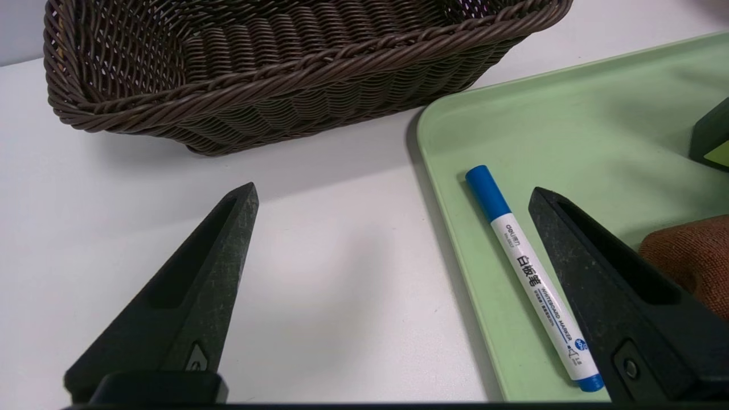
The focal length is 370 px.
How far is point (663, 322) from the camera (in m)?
0.07
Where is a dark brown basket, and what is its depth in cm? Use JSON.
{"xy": [284, 69], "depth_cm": 19.1}
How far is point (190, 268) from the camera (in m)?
0.08
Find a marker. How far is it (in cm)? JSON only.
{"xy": [529, 274], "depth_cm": 21.8}
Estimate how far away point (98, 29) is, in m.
0.23
